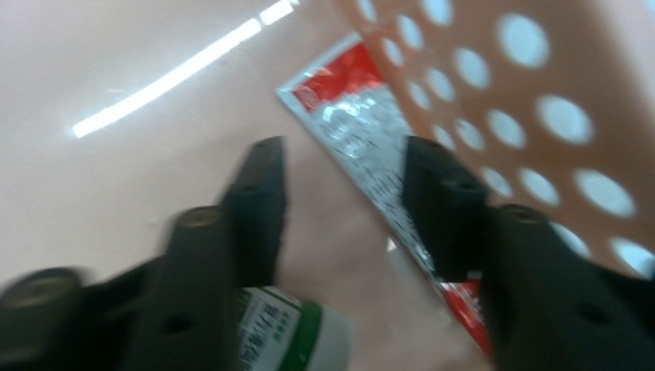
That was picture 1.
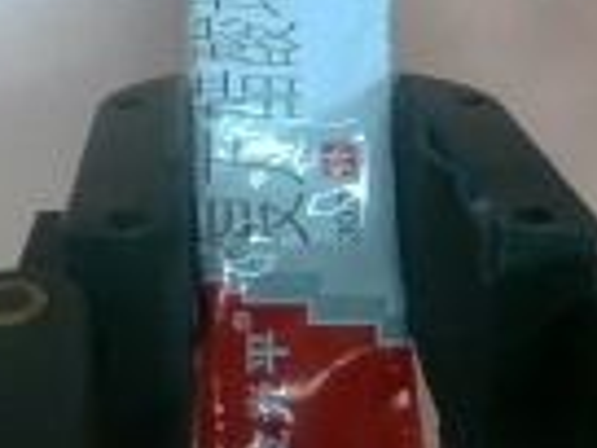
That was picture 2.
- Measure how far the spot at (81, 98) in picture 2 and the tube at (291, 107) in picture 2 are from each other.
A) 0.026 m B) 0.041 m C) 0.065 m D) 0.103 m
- B) 0.041 m
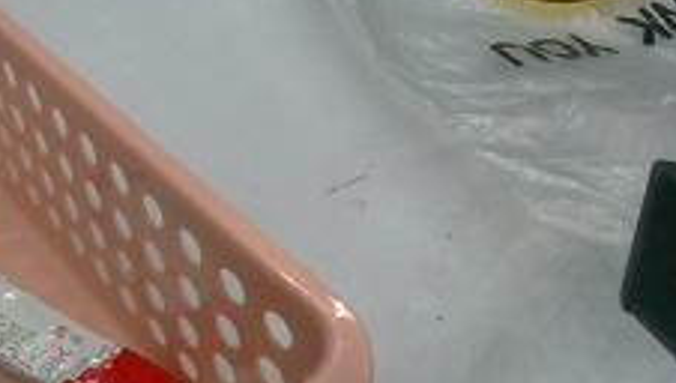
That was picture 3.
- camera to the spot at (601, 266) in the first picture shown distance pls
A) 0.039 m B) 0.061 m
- B) 0.061 m
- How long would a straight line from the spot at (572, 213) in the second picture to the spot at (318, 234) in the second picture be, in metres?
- 0.027 m
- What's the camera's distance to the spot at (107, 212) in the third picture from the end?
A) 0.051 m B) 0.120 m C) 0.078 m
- B) 0.120 m
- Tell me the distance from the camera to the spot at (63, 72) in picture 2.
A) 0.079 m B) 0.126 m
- B) 0.126 m
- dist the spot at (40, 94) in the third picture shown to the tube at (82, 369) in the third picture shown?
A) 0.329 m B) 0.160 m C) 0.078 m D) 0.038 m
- C) 0.078 m
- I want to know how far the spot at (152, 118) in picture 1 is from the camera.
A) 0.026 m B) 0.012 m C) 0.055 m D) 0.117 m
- D) 0.117 m
